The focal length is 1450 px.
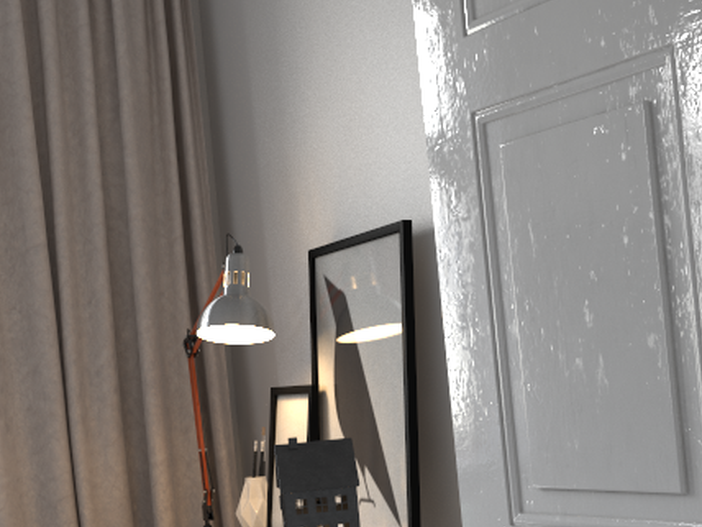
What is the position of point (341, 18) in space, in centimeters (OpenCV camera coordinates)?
(-2, -49, 296)

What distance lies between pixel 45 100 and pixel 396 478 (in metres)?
1.48

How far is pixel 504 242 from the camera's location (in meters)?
2.11

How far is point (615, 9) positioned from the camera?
6.17 ft

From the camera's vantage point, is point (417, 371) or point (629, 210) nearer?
point (629, 210)

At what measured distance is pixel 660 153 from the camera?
1.83m

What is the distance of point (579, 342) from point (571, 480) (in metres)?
0.19

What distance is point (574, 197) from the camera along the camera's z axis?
1.96 meters

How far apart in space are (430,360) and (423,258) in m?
0.19

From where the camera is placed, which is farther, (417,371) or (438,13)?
(417,371)

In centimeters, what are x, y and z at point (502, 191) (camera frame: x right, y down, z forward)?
(22, -10, 211)

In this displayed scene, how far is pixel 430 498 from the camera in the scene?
8.85 ft

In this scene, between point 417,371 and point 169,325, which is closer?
point 417,371

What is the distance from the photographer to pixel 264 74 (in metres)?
3.41

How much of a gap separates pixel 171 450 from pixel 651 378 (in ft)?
6.30

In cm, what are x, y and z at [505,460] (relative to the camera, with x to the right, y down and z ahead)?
(23, 29, 212)

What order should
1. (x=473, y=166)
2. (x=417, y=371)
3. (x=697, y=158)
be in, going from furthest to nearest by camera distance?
(x=417, y=371) > (x=473, y=166) > (x=697, y=158)

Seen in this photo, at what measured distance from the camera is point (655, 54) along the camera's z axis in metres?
1.83

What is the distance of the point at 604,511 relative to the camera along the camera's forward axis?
6.38 ft

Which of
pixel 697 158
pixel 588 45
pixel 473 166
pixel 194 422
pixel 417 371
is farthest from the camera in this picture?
pixel 194 422

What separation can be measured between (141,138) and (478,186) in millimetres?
1656

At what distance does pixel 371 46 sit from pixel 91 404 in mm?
1228

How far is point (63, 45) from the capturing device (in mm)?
3637
